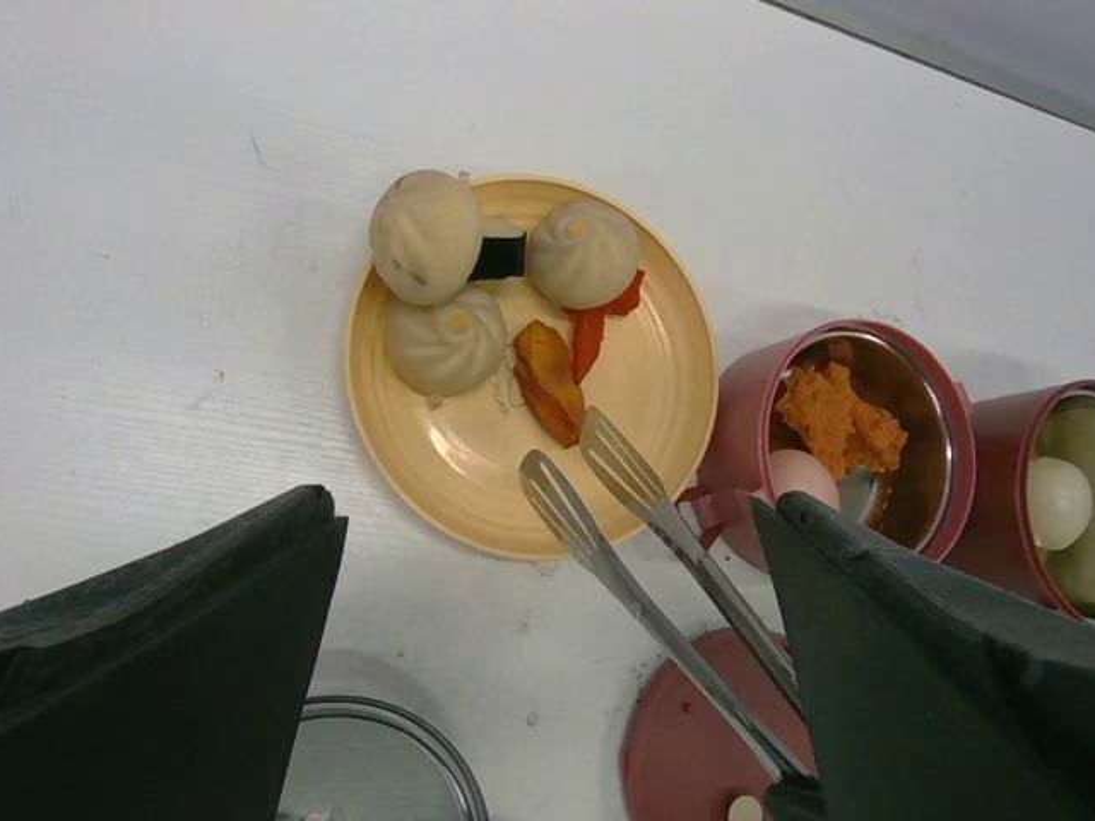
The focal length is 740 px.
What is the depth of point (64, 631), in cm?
7.6
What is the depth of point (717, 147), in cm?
46.7
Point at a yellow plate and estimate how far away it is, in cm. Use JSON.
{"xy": [447, 448], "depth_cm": 37.7}
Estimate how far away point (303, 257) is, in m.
0.37
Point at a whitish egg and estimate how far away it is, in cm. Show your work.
Location: (1058, 488)
Edge pixels: (1059, 459), (1059, 549)
Size in pixels = 549 - 459 = 90 px
Real size ~ 6.0 cm
Depth = focal length * real size / size in pixels = 740 * 6.0 / 90 = 49.3 cm
